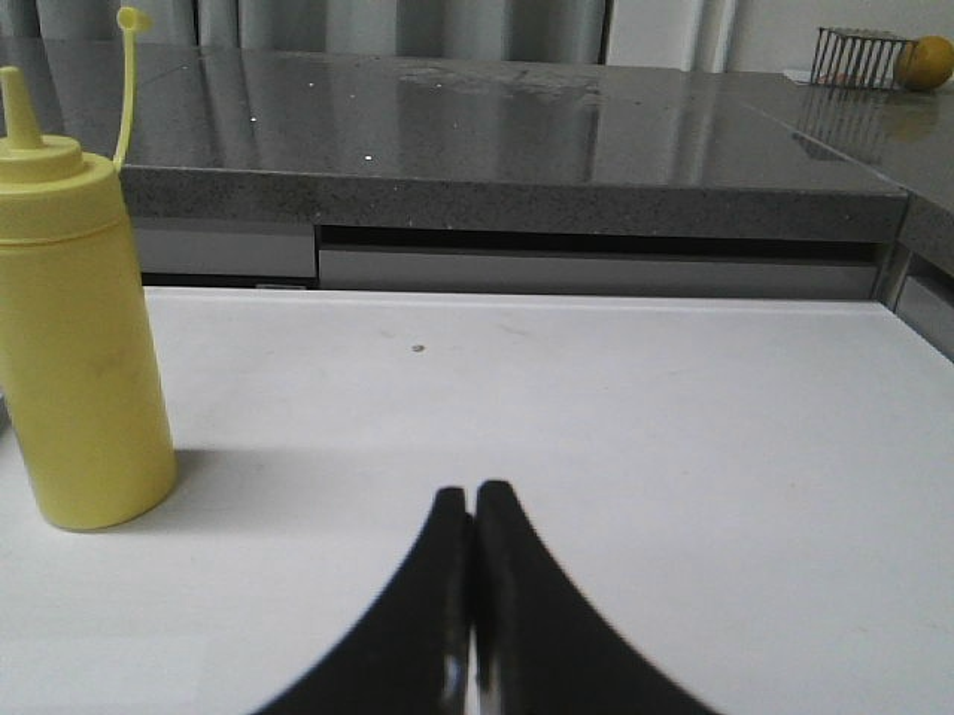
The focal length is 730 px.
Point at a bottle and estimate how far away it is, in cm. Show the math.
Position in the image: (81, 388)
Opposite edges: (57, 136), (98, 526)
Span in pixels = √((98 - 57)² + (526 - 136)²) = 392 px
True span ≈ 17.3 cm
Depth = focal length · true span / span in pixels = 730 · 17.3 / 392 = 32.2 cm
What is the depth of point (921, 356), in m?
0.533
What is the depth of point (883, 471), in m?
0.412
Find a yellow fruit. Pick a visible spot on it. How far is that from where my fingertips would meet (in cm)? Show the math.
Where the fingertips would meet: pixel (491, 541), depth ≈ 11.7 cm
Yellow fruit: pixel (926, 63), depth ≈ 96.3 cm
Ahead = object depth - fingertip depth = 96.3 - 11.7 = 84.6 cm
Right of the fingertips ≈ 58.8 cm
Down from the fingertips ≈ -39.3 cm
Distance = √(ahead² + right² + down²) = √(84.6² + 58.8² + (-39.3)²) = 110.3 cm
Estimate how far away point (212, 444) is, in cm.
40.6
